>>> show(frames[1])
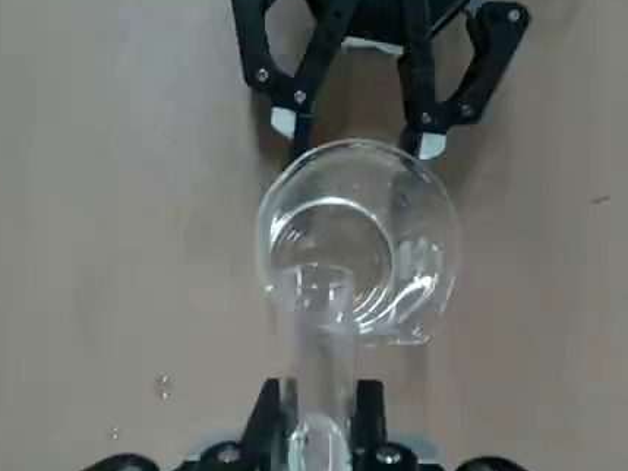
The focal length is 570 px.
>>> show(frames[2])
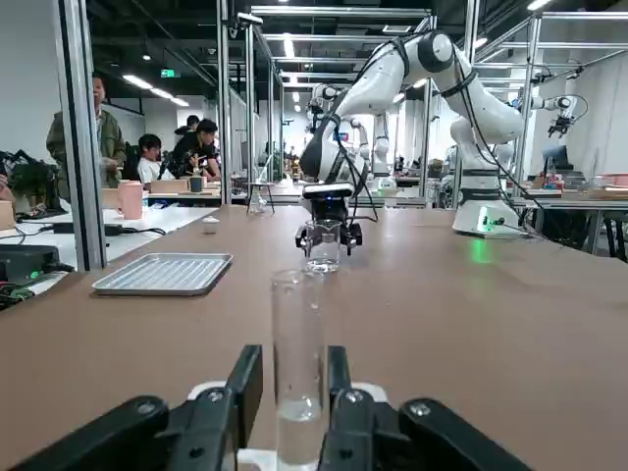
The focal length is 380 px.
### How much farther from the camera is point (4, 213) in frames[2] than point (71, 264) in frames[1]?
96.0 centimetres

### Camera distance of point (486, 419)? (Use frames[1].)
30.3 centimetres

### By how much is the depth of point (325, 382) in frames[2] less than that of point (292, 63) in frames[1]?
18.6 centimetres

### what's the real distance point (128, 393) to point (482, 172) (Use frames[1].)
22.4 centimetres

